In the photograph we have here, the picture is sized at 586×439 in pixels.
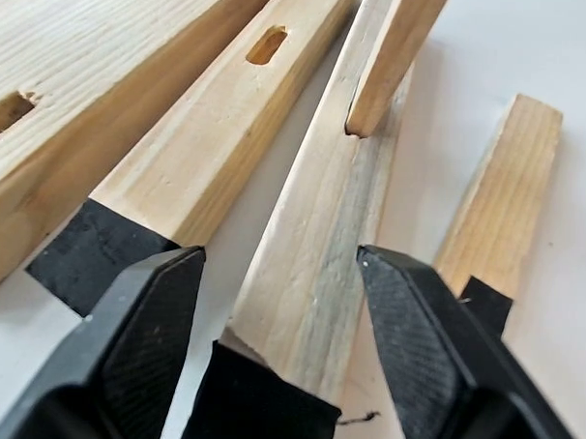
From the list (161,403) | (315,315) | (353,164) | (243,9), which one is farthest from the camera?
(243,9)

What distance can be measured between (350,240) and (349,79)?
0.07 metres

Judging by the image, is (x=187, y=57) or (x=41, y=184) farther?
(x=187, y=57)

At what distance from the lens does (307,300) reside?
0.09 m

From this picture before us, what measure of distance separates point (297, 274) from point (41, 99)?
0.11m

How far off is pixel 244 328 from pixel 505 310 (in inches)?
3.23

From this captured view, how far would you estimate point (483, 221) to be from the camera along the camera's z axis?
0.11m

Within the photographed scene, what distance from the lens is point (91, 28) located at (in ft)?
0.42

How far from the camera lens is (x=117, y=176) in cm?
9.8

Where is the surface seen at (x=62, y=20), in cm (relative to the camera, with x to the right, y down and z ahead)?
(-10.1, -8.7, 13.1)

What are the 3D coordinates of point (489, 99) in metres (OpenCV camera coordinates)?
(0.099, -0.060, 0.152)

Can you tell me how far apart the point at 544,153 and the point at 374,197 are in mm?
82

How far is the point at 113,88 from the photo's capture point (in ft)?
0.37

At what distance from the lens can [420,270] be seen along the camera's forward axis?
0.07m

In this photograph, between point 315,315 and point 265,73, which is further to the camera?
point 265,73

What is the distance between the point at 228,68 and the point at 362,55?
0.198ft

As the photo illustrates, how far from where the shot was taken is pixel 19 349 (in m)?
0.08

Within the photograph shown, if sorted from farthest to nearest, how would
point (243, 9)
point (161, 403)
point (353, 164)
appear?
1. point (243, 9)
2. point (353, 164)
3. point (161, 403)

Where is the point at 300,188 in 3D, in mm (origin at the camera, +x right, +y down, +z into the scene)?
(3, -11, 108)

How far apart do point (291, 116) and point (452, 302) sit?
114 mm

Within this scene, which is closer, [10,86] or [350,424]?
[350,424]

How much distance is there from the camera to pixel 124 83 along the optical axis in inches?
4.52

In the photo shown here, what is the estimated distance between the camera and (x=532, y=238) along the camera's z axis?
117mm
